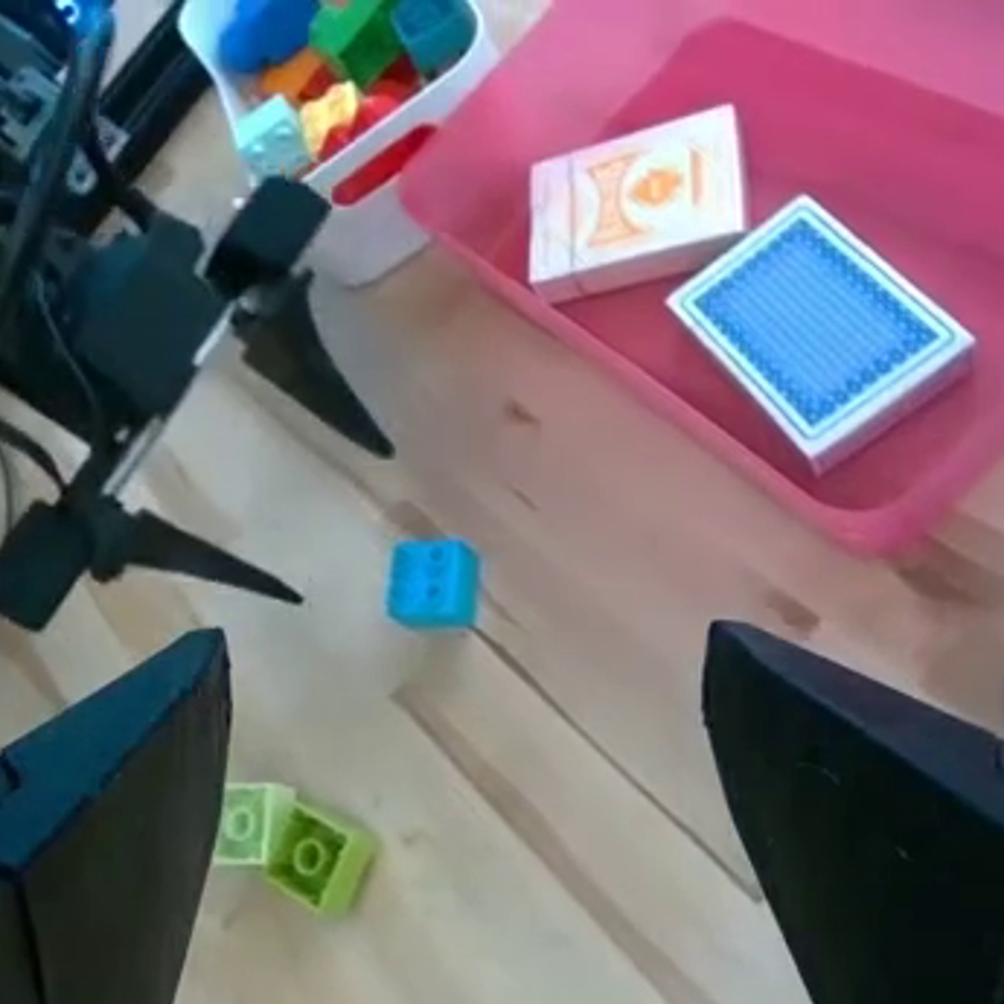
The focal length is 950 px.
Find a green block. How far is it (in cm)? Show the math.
Location: (327, 848)
Opposite edges: (302, 902), (337, 819)
Span in pixels = sqrt((337 - 302)^2 + (902 - 819)^2) = 90 px
Actual span ≈ 3.7 cm
Depth = focal length * actual span / span in pixels = 950 * 3.7 / 90 = 39.1 cm
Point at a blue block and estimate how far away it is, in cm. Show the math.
Location: (437, 563)
Opposite edges: (433, 539), (433, 627)
Span in pixels = 627 - 539 = 88 px
Actual span ≈ 3.6 cm
Depth = focal length * actual span / span in pixels = 950 * 3.6 / 88 = 38.9 cm
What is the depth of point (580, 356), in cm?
41.4
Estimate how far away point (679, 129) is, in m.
0.404
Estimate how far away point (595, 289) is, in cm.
41.3
